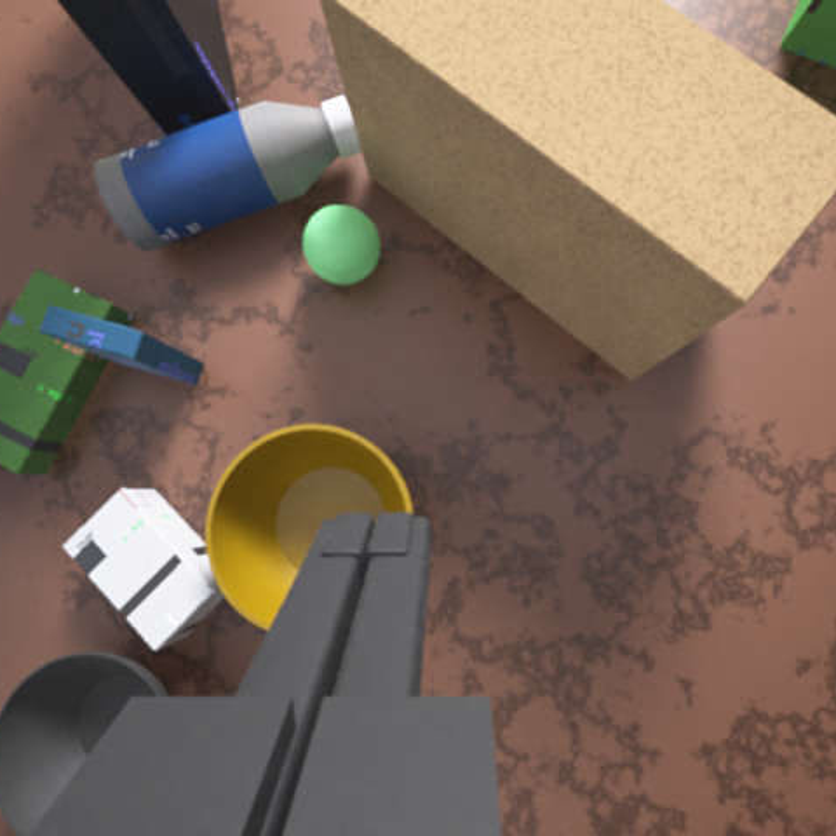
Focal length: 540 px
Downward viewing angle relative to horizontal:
81°
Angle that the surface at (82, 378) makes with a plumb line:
1°
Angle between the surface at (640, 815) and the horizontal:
0°
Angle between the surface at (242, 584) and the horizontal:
82°
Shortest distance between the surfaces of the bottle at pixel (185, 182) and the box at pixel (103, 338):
2.0 inches
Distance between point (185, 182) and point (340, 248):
3.6 inches
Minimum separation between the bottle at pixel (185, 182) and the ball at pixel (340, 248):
0.8 inches
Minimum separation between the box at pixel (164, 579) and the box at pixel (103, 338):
2.5 inches
